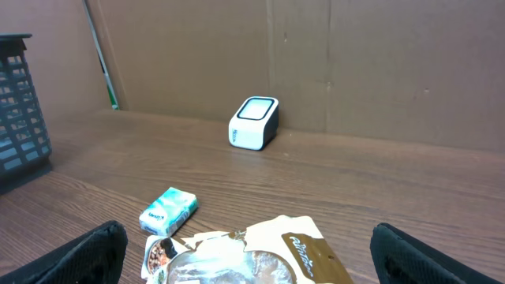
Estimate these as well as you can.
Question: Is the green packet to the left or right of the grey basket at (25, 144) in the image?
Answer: right

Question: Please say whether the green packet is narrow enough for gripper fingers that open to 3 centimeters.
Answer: nope

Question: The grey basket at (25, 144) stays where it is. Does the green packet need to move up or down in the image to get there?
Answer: up

